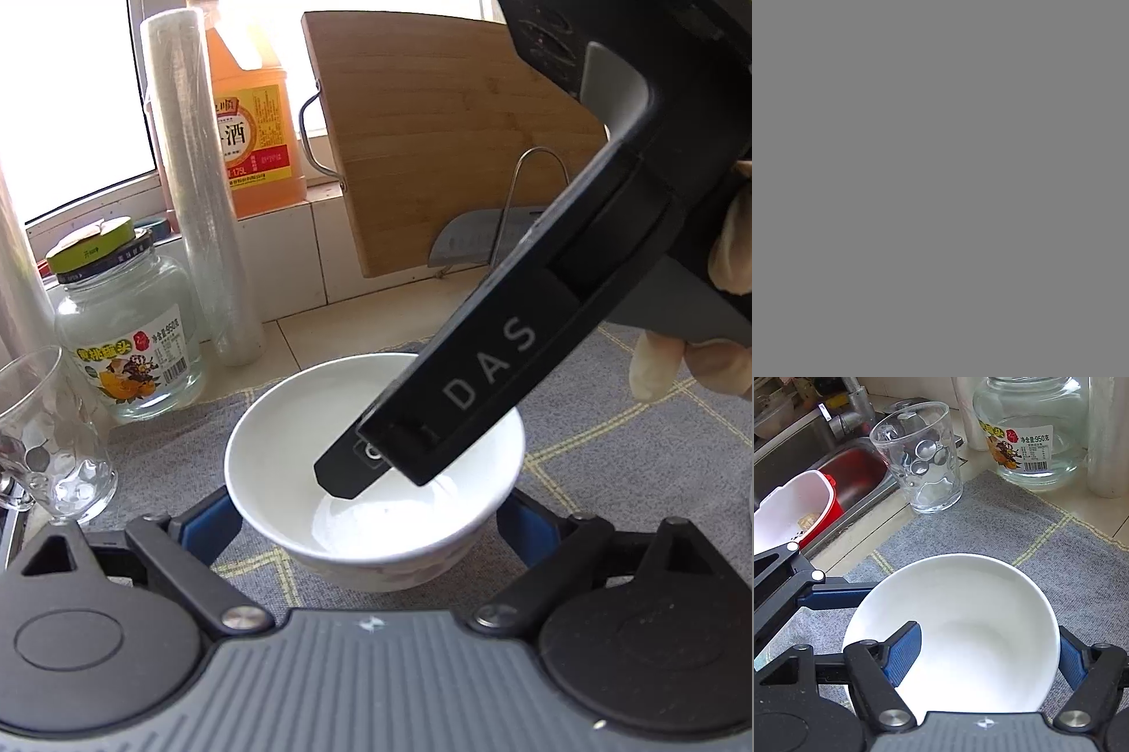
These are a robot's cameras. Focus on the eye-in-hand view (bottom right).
(1) Compute the depth of pixel (913, 615) in camera coordinates. Report lengths in meters. Answer in a sentence.
Solution: I'd estimate 0.163 meters.
(2) Compute the depth of the stainless steel sink at (803, 458) in camera coordinates. Report lengths in meters. Answer in a sentence.
Solution: I'd estimate 0.782 meters.
(3) Compute the depth of pixel (983, 516) in camera coordinates. Report lengths in meters. Answer in a sentence.
Solution: I'd estimate 0.290 meters.
(4) Compute the depth of pixel (798, 459) in camera coordinates. Report lengths in meters. Answer in a sentence.
Solution: I'd estimate 0.776 meters.
(5) Compute the depth of pixel (809, 429) in camera coordinates. Report lengths in meters. Answer in a sentence.
Solution: I'd estimate 0.758 meters.
(6) Compute the depth of pixel (766, 411) in camera coordinates. Report lengths in meters. Answer in a sentence.
Solution: I'd estimate 0.759 meters.
(7) Measure how far pixel (983, 516) and pixel (809, 429) are from each other. Report lengths in meters. Answer in a sentence.
Solution: They're about 0.716 meters apart.
(8) Range to pixel (844, 469)? Report lengths in meters. Tell me briefly.
Solution: 0.499 meters.
